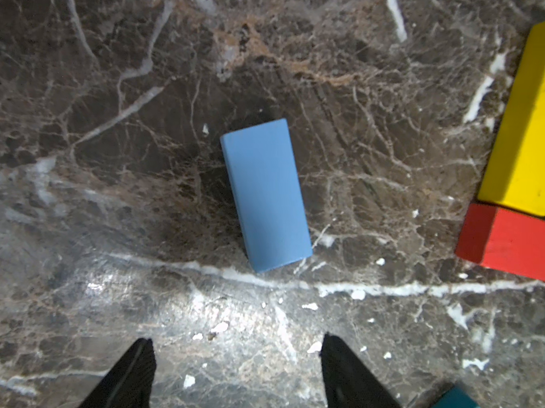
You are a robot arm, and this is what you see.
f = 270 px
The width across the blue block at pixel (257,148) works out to 3.0 cm.
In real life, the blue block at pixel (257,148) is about 6.0 cm long.
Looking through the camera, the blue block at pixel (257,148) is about 11.5 cm away.
